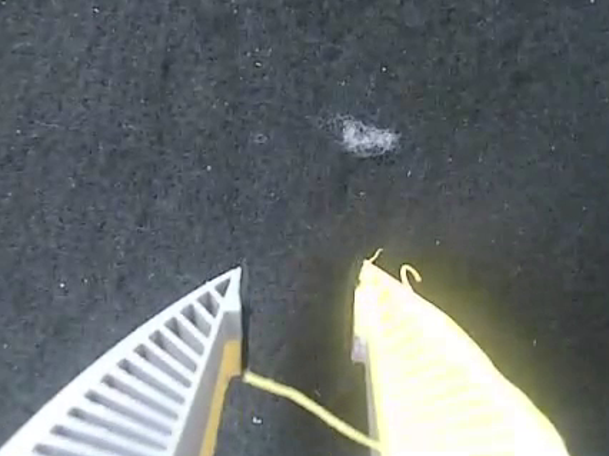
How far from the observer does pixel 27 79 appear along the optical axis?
0.550 ft

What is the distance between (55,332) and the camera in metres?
0.156

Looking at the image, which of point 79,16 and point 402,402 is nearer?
point 402,402

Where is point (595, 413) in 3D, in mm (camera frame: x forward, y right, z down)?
(142, 62, 40)

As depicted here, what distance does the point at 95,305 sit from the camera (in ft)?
0.513

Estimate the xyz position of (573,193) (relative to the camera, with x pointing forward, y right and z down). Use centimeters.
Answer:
(15.0, 6.2, -0.8)

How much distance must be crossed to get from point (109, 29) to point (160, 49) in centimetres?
1.5

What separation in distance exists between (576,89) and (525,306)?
5.3 cm

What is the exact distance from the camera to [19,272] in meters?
0.159

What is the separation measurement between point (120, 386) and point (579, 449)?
99 mm

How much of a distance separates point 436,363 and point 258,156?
0.074 metres

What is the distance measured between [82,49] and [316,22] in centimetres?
6.1

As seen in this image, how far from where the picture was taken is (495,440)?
8.7 cm

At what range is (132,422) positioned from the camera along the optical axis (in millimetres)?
89

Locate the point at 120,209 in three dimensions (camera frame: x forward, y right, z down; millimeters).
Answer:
(159, -45, -5)

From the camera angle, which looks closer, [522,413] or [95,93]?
[522,413]

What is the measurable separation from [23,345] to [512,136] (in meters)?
0.125

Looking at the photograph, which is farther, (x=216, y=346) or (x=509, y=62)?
(x=509, y=62)

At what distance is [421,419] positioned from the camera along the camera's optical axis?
9.2 cm

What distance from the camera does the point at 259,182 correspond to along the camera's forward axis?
0.157 meters

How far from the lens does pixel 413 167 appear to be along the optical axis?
0.154 metres
